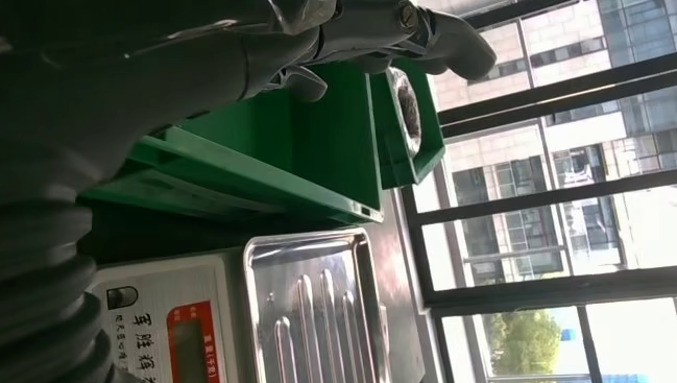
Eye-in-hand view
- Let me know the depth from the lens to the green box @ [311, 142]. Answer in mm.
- around 540 mm
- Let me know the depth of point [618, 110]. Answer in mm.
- around 1921 mm
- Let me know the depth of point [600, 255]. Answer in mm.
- around 2003 mm
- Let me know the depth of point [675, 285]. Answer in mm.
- around 1823 mm
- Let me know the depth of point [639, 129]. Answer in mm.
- around 1873 mm
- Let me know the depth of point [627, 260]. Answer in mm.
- around 1939 mm
